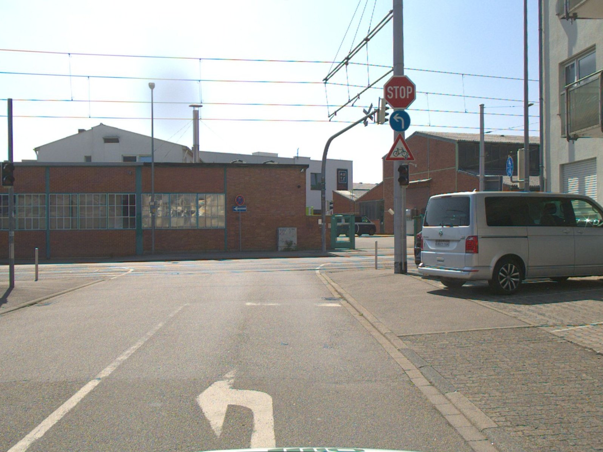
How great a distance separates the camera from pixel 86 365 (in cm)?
648

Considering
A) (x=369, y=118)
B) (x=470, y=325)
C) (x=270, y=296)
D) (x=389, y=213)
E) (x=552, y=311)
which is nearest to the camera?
(x=470, y=325)

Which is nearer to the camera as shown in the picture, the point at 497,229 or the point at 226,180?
the point at 497,229

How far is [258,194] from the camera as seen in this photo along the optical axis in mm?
36955

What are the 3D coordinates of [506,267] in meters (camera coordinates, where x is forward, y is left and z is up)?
(11.80, -3.93, -0.76)

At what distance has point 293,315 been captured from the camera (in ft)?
34.5

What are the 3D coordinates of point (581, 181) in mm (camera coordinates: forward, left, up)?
(16742, -7600, 1145)

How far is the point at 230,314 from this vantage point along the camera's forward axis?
10.4 m

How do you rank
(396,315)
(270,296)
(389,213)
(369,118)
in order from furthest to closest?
1. (389,213)
2. (369,118)
3. (270,296)
4. (396,315)

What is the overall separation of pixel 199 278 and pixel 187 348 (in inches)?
422

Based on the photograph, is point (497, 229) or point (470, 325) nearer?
point (470, 325)

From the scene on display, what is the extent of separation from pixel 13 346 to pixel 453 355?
5571mm

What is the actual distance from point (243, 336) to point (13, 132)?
9.61m

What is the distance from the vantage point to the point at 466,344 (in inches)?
305

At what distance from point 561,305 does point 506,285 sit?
1679 millimetres

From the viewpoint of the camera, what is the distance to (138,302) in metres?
12.3

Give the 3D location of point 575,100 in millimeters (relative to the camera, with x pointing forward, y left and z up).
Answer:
(14311, -6357, 2791)

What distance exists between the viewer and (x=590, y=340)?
7472mm

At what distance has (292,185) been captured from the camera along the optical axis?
37504mm

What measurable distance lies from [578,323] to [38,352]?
23.4 ft

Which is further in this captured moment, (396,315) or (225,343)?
(396,315)

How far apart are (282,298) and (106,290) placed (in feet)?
15.5

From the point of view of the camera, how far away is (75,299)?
13.2 meters
